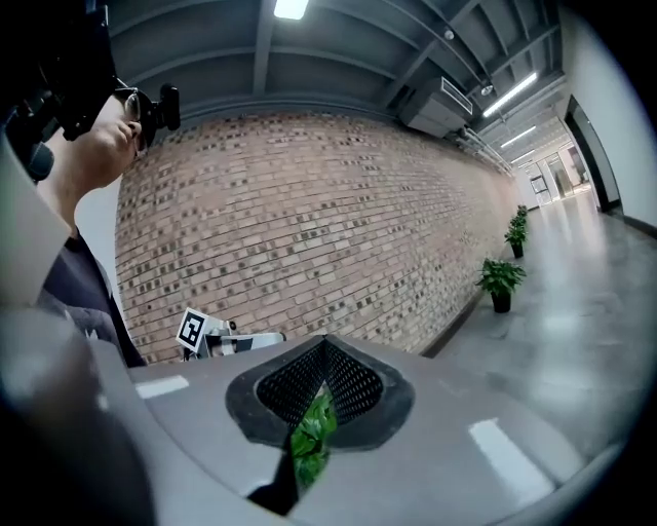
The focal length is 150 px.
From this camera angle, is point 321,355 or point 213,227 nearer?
point 321,355

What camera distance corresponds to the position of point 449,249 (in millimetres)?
1465

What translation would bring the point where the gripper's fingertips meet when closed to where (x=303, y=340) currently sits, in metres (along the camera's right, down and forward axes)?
(-0.009, 0.003, -0.005)

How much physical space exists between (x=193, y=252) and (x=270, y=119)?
4.174ft

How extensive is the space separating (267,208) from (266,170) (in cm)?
31.1

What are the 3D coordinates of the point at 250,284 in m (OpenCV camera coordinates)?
(-0.434, 0.138, 0.836)

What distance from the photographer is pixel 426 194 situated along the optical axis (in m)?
1.49

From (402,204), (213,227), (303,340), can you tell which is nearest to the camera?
(303,340)

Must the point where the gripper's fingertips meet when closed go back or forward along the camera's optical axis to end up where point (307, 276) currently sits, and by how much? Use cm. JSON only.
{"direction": "forward", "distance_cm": 83.8}

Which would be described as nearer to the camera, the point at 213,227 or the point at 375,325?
the point at 213,227

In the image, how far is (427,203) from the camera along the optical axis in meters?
1.46

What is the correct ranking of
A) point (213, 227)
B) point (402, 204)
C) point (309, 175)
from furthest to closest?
point (402, 204)
point (309, 175)
point (213, 227)

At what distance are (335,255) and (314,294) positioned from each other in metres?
0.29

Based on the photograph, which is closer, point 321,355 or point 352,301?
point 321,355

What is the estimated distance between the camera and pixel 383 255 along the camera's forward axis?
3.768ft

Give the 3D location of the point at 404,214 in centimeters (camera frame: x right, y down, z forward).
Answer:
(72.1, -42.2, 130.5)

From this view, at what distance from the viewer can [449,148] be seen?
2.14 metres

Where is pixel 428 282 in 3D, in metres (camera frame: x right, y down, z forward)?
(0.940, 0.201, 1.271)

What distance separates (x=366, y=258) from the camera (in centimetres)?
109.7

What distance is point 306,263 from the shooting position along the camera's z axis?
3.137 feet

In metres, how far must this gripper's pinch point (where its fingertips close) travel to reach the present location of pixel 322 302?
0.87

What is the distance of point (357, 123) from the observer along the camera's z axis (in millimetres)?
1372

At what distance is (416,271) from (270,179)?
136.8 centimetres

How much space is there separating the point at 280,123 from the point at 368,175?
907 mm

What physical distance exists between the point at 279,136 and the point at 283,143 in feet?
0.32

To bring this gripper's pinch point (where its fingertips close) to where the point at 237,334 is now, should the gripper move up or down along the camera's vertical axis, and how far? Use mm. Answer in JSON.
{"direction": "down", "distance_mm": 370}

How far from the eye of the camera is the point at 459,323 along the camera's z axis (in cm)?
135.0
